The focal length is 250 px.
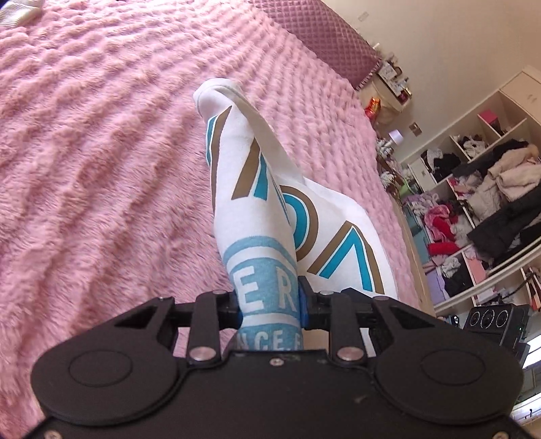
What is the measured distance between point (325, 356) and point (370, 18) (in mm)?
2287

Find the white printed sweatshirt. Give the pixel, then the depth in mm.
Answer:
[271, 203], 124 mm

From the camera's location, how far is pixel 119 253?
0.234m

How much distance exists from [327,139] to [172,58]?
61.9 cm

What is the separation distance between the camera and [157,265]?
0.839 ft

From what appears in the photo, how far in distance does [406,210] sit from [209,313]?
2522 mm

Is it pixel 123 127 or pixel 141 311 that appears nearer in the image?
pixel 141 311

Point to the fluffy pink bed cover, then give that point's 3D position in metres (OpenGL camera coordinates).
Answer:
(101, 169), at (-0.219, 0.064, -0.255)

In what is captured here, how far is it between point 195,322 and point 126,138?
33.0 cm

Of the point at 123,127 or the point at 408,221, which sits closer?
the point at 123,127

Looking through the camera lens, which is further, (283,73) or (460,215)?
(460,215)

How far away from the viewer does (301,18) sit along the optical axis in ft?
4.317

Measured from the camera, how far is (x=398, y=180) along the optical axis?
5.126 feet

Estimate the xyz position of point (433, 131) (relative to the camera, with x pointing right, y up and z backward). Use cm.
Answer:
(168.4, 96.3, -222.2)

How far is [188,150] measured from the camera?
38.2 cm

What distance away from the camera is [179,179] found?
1.122ft

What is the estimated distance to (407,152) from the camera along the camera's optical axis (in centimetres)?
245.0

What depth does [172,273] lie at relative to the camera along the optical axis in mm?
263

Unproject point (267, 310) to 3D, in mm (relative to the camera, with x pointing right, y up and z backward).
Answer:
(-4, -36, -97)
